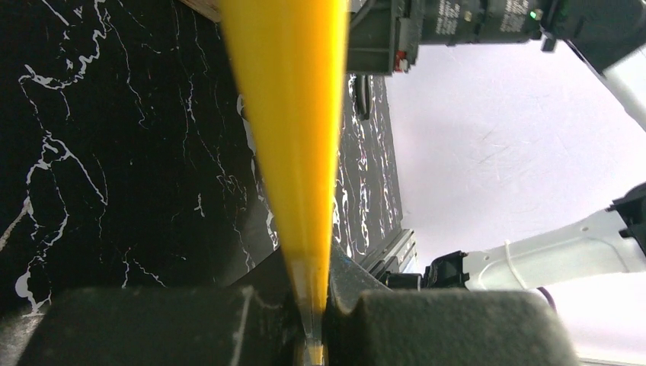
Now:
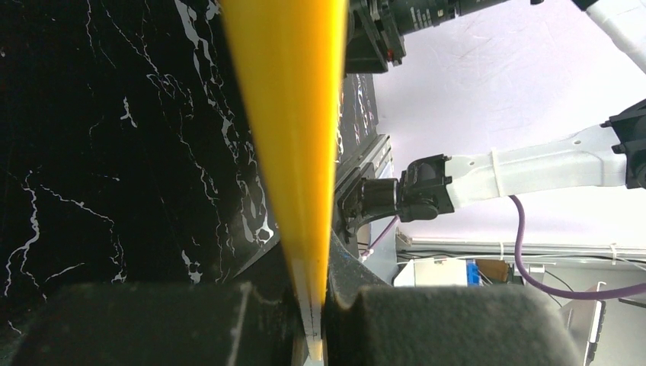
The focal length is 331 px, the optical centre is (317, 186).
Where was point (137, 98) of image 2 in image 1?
[207, 194]
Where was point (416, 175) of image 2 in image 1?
[436, 274]
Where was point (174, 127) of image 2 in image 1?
[231, 218]
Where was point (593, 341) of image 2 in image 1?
out of view
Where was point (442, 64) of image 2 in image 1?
[463, 167]
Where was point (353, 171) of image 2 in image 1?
[377, 263]
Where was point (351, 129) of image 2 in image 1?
[377, 223]
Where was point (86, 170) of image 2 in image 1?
[164, 249]
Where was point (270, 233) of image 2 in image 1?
hidden
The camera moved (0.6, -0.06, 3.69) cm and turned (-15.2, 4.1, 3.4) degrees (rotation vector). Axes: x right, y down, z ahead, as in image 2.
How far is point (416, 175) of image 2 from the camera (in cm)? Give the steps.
Match in image 1: (436, 274)
Lens distortion: small
Without the rotation = (436, 274) rotated by (15.2, -4.1, -3.4) degrees = (409, 177)
Parallax in x = 409 − 416 = -7 px, too small to triangulate
Estimated depth ≈ 49.4 cm
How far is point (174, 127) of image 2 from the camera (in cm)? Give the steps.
Match in image 1: (231, 218)
Lens distortion: small
Without the rotation = (231, 218) rotated by (15.2, -4.1, -3.4) degrees = (204, 135)
Parallax in x = 204 − 174 = 30 px
Pixels from centre = 204 − 317 = -113 px
Depth = (focal length × move right − pixels from centre × move ahead) ÷ parallax = (331 × 0.6 − (-113) × 3.69) ÷ 30 = (198.6 − (-416.97)) ÷ 30 = 615.57 ÷ 30 = 20.5 cm
